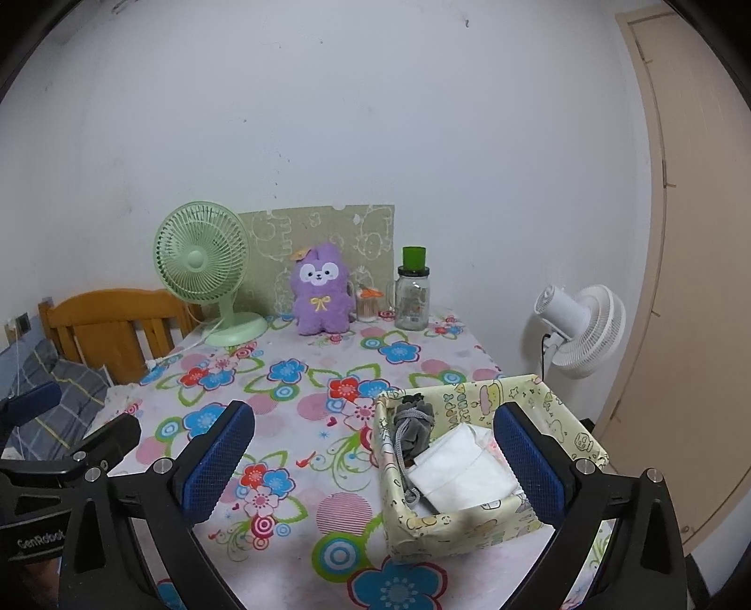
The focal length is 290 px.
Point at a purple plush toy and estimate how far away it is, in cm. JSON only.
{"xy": [319, 278], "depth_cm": 64.8}
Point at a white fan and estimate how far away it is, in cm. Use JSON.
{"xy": [587, 323], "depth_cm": 63.8}
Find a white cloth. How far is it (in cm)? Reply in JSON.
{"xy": [457, 473], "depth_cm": 21.3}
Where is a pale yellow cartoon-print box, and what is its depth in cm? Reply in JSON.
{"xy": [413, 538], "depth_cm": 15.0}
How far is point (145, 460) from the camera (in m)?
0.273
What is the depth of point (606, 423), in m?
0.983
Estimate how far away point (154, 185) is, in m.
0.588
